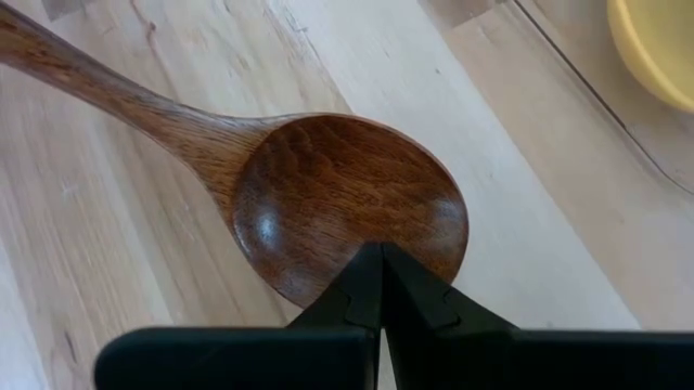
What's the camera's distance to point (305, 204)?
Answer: About 9.7 cm.
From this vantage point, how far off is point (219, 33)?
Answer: About 13.3 cm.
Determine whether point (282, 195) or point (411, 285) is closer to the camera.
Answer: Point (411, 285).
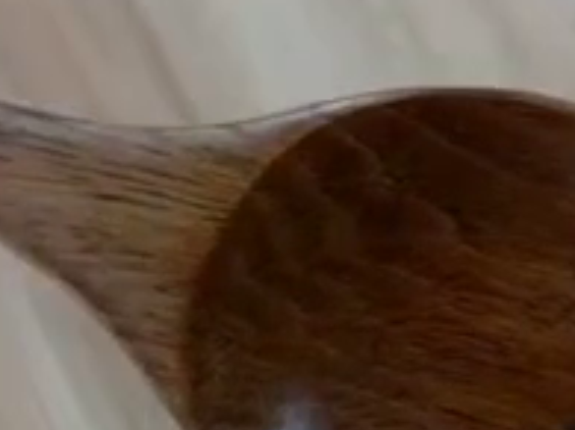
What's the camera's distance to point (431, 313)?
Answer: About 9.7 cm.
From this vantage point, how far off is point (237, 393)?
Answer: About 10.1 cm.
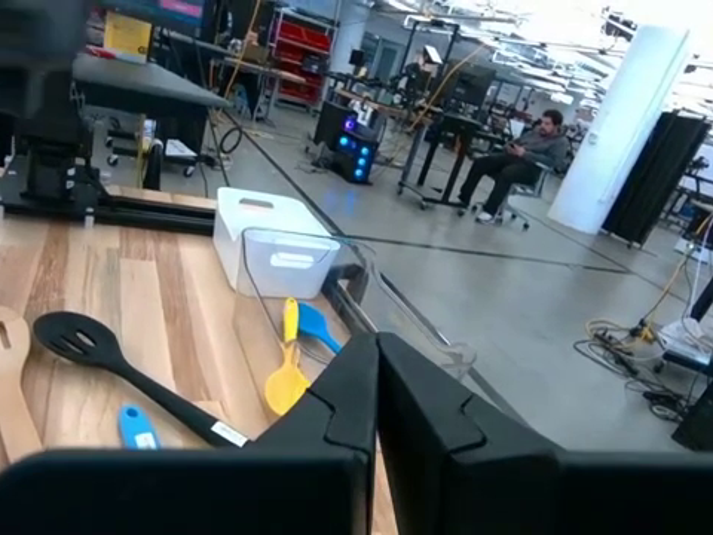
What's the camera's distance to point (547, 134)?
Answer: About 502.4 cm.
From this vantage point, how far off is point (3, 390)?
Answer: About 35.4 cm.
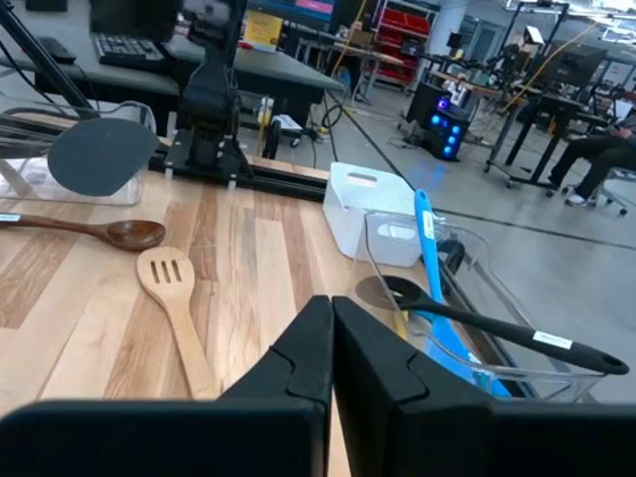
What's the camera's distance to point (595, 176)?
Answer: About 452.4 cm.
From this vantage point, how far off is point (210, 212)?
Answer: About 64.5 cm.
